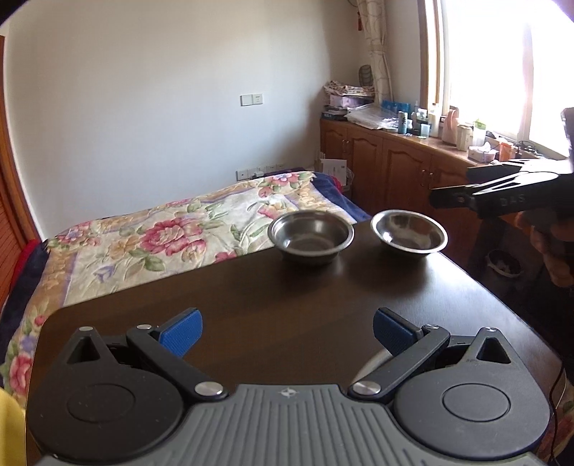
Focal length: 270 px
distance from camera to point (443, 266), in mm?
382
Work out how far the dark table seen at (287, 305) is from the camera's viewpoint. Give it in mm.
335
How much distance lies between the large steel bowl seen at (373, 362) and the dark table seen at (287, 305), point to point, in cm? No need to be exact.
13
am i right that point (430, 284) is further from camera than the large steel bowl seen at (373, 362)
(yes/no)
Yes
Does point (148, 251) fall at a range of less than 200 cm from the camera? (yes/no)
Yes
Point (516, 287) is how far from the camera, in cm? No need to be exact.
106
